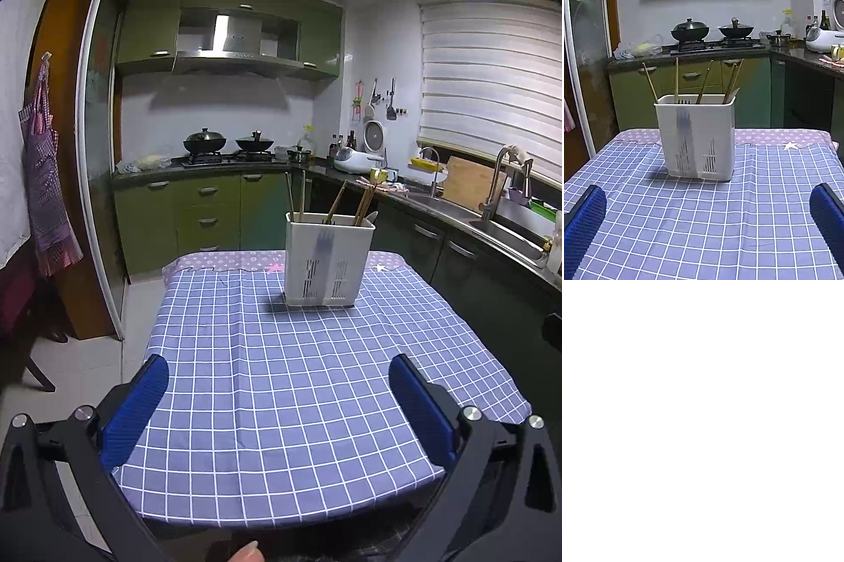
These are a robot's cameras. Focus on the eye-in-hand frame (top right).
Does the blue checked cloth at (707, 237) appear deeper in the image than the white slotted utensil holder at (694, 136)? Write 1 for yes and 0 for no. 0
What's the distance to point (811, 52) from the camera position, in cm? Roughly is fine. ~156 centimetres
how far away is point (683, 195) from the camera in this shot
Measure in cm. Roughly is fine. ~46 centimetres
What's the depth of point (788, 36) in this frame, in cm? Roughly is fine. ~197 centimetres
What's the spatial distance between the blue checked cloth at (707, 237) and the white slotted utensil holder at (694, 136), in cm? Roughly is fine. ~18 centimetres
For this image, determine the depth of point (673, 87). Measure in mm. ~1889 millimetres
